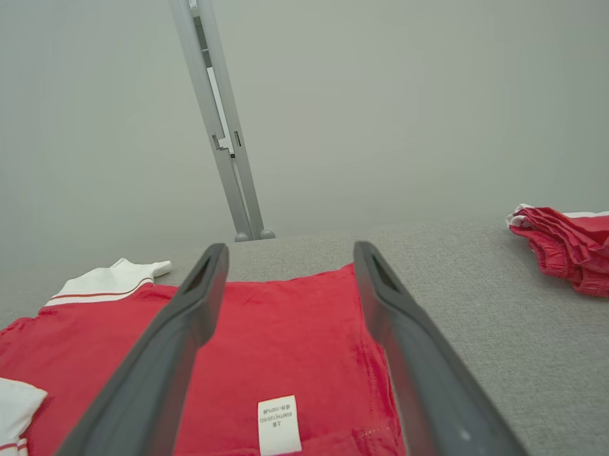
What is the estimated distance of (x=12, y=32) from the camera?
2.055 ft

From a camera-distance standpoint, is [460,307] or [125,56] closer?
[460,307]

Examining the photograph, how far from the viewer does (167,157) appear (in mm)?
751

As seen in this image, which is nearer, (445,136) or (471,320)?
(471,320)

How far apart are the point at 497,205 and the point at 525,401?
67.6 centimetres

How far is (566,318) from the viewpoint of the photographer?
0.891 ft

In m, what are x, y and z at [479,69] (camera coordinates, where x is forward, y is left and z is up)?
(0.661, -0.362, 0.329)

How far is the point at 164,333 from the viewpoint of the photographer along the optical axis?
0.07 metres

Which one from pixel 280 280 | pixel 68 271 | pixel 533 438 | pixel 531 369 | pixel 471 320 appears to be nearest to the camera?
pixel 533 438

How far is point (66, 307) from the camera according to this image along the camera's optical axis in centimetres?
35.6

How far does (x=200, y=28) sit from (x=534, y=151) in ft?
2.58

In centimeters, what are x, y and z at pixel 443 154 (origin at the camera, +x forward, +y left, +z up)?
(73.7, -31.8, 17.0)

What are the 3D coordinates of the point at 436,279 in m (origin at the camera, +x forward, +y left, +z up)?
(0.340, -0.139, -0.054)

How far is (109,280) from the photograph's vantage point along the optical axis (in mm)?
414

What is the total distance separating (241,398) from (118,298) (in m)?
0.23

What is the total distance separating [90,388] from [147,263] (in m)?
0.24

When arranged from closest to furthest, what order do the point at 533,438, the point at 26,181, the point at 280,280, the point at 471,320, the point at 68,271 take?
the point at 533,438 < the point at 471,320 < the point at 280,280 < the point at 68,271 < the point at 26,181

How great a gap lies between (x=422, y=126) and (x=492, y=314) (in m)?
0.53

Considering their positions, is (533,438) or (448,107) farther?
(448,107)

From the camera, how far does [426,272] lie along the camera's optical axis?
13.87 inches

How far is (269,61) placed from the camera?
0.66 metres

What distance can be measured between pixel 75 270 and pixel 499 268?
0.62 m

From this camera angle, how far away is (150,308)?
1.137 feet
